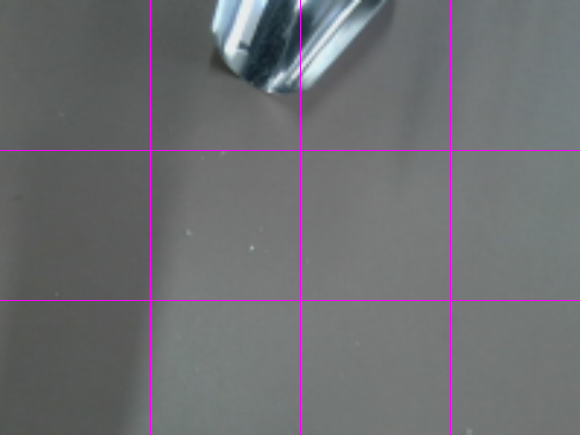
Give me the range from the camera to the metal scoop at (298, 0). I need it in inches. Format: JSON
{"value_in": 11.8}
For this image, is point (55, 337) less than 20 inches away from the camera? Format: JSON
{"value": true}
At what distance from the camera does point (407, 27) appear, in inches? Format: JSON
{"value_in": 12.8}
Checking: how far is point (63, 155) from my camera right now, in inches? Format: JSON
{"value_in": 12.4}
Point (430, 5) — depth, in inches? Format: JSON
{"value_in": 12.8}
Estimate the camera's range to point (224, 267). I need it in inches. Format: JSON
{"value_in": 13.0}
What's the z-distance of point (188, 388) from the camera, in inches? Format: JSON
{"value_in": 13.3}
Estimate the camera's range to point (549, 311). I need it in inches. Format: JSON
{"value_in": 13.9}
